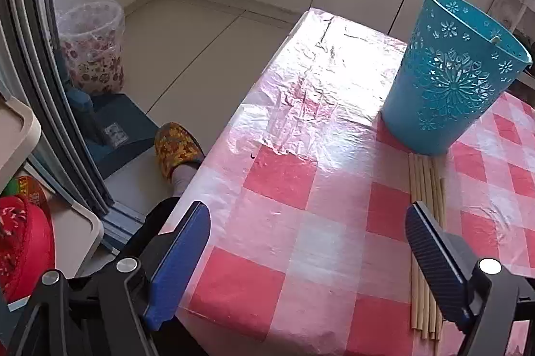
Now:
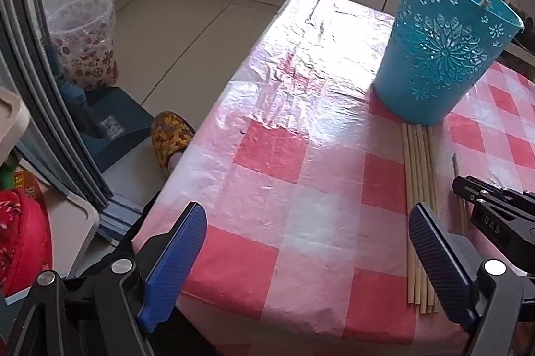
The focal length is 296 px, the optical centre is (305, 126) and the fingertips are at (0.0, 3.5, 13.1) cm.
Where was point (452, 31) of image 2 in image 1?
[462, 66]
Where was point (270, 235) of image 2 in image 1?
[277, 261]
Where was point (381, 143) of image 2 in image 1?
[387, 172]
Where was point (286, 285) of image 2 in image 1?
[291, 308]
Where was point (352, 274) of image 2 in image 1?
[355, 300]
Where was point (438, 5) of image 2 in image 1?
[450, 40]
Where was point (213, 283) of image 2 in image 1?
[220, 304]
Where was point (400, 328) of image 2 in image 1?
[398, 351]
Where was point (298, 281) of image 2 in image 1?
[303, 305]
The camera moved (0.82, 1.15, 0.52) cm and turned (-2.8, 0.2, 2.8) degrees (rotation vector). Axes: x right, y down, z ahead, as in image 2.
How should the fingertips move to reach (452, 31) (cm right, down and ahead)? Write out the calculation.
Match in image 1: (462, 66)
Lens distortion: too large to triangulate
Depth by eye ≈ 22.9 cm
Right of the camera ≈ 12.9 cm
Down from the camera ≈ -8.4 cm
Offset = (right, down, depth) − fingertips = (12.9, -8.4, 22.9) − (0.0, 3.5, 13.1) = (12.9, -11.9, 9.8) cm
Between the fingers? no
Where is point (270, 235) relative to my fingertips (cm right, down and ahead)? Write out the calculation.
Match in image 1: (277, 261)
Lens distortion: too large to triangulate
Depth by eye ≈ 19.8 cm
Right of the camera ≈ -2.5 cm
Down from the camera ≈ 7.7 cm
Offset = (right, down, depth) − fingertips = (-2.5, 7.7, 19.8) − (0.0, 3.5, 13.1) = (-2.5, 4.2, 6.7) cm
Between the fingers? no
